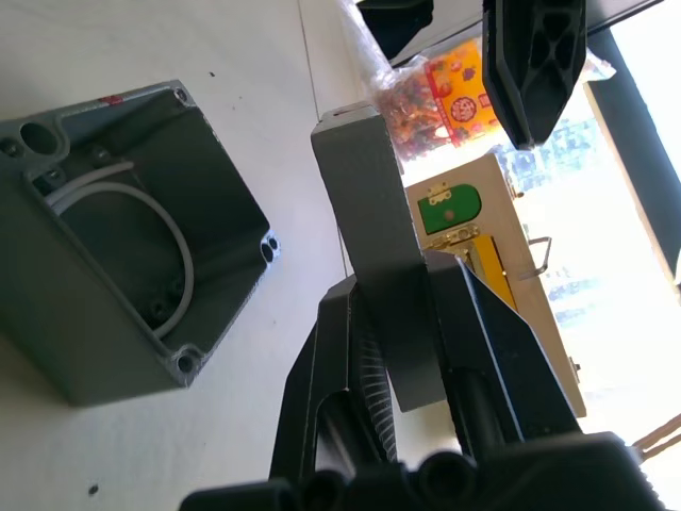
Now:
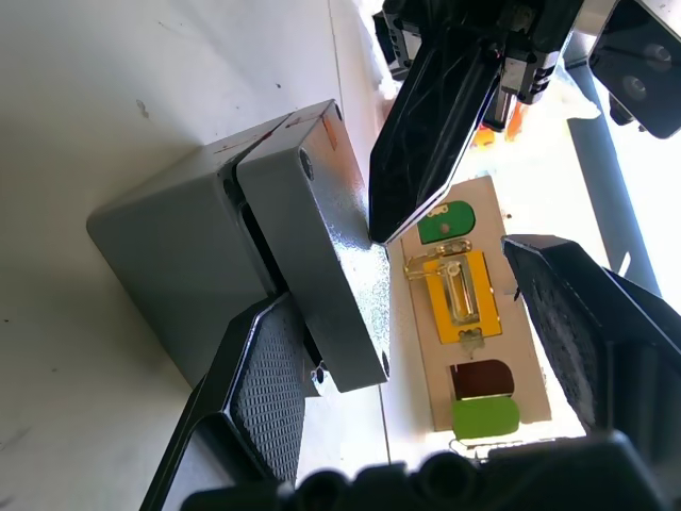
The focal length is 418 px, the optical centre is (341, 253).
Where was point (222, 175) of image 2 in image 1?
moved
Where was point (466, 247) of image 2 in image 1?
[474, 232]
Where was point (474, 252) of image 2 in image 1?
[482, 237]
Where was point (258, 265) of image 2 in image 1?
moved
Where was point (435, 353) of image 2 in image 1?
hidden
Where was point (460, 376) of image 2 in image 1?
hidden
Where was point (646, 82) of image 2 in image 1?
out of view
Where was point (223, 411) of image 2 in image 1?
on the gripper
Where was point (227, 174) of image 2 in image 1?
moved
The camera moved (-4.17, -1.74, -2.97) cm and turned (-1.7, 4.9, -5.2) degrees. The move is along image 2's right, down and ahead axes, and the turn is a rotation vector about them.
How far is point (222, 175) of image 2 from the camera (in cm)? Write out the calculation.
In image 1: it moved, so can't triangulate
Estimated depth: about 9.0 cm
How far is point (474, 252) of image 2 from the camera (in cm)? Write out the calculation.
In image 1: (482, 237)
Lens distortion: small
Corrected for the turn = (482, 237) rotated by (1.7, -4.9, 5.2) degrees = (445, 236)
Parallax in x = 445 - 474 = -29 px
Pixels from centre = 445 - 341 = 104 px
Depth = (focal length * move right - pixels from centre * move ahead) / parallax = (418 * (-4.17) - 104 * (-2.97)) / (-29) = (-1743.06 - (-308.88)) / (-29) = -1434.18 / (-29) = 49.5 cm
